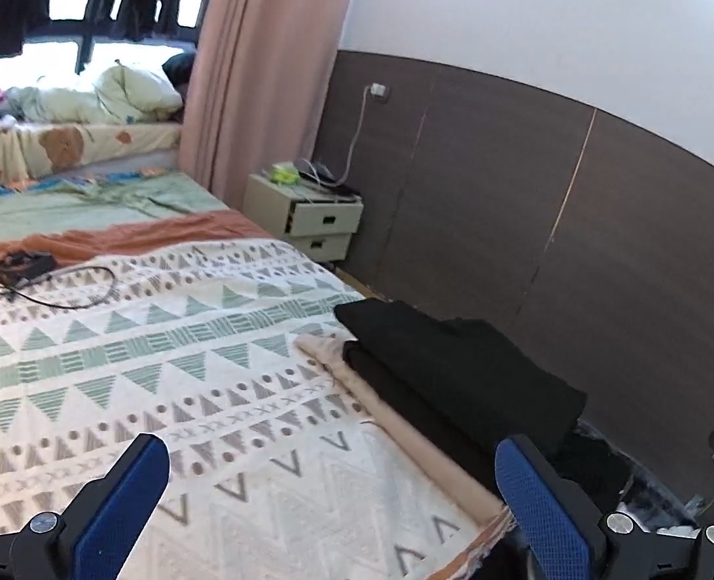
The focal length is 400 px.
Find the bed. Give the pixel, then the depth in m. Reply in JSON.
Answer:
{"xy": [78, 389], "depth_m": 0.476}

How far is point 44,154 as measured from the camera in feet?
3.87

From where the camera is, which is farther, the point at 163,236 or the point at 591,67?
the point at 591,67

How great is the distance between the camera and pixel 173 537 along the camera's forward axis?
33.8cm

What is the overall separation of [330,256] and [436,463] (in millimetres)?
1548

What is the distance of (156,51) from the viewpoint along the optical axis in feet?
6.31

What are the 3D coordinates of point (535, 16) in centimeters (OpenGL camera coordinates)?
(71.8, 108.2, -120.2)

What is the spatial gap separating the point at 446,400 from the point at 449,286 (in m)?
1.25

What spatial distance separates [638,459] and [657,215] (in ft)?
3.02

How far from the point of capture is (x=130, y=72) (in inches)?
55.55

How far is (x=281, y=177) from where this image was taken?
1.75m

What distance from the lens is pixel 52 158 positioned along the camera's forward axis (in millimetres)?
1212

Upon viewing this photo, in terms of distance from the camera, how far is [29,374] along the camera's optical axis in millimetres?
461

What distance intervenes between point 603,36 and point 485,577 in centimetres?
171.9

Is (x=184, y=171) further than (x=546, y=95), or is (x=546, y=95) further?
(x=184, y=171)

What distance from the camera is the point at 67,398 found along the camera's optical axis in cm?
45.7

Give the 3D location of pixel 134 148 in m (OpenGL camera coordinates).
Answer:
(-0.944, 0.632, -1.472)

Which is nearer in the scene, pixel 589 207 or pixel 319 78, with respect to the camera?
pixel 589 207

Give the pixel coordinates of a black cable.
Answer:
(26, 268)
